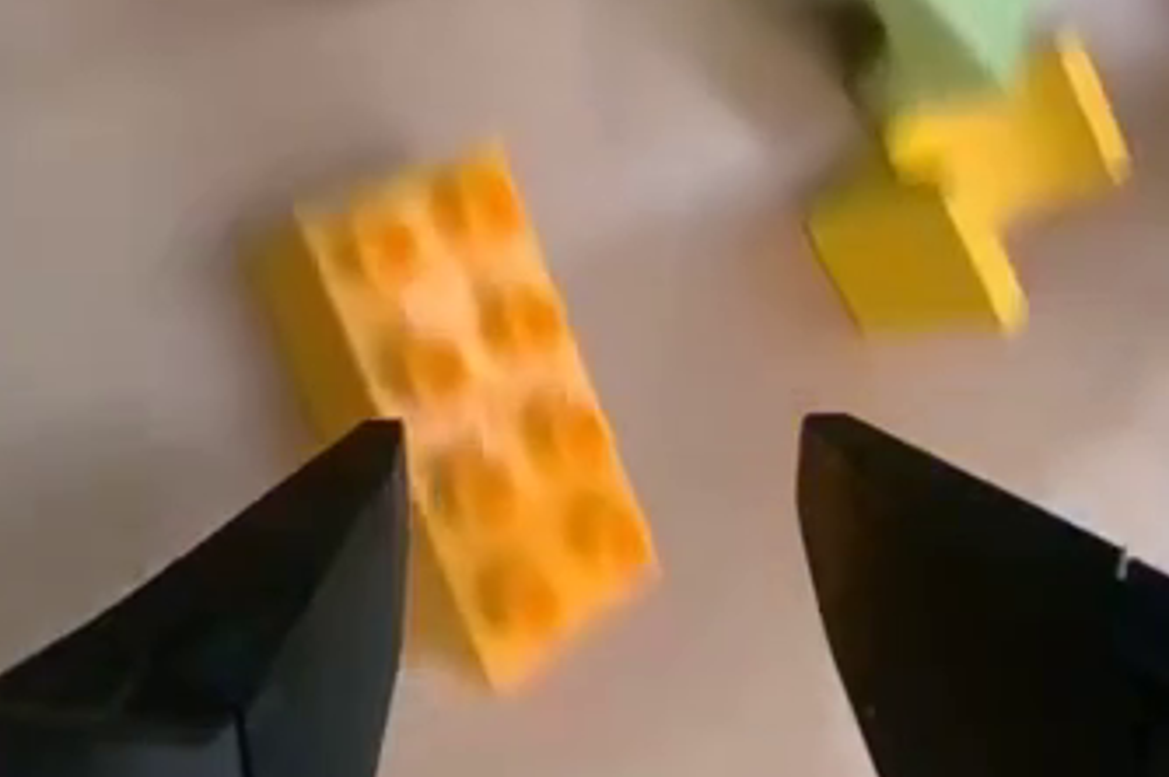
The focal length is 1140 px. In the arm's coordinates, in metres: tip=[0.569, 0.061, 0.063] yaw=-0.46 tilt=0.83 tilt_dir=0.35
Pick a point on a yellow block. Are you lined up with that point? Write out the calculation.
Yellow block: pixel (407, 285)
Spot straight below the gripper: (314, 494)
Offset right in the image ≈ -0.001 m
Offset up in the image ≈ 0.024 m
Image right, in the arm's axes = (cos(yaw), sin(yaw)) = (cos(-0.46), sin(-0.46)) = (0.896, -0.444)
Image up, in the arm's axes = (-sin(yaw), cos(yaw)) = (0.444, 0.896)
Move = offset right * image right + offset up * image up = -0.001 * (0.896, -0.444) + 0.024 * (0.444, 0.896) = (0.010, 0.022) m
Target = tip + move = (0.569, 0.061) + (0.010, 0.022) = (0.579, 0.083) m
Distance to move = sqrt(0.010^2 + 0.022^2) = 0.024 m
Lined up (within 0.02 m)? 0.024 >= 0.02, so no
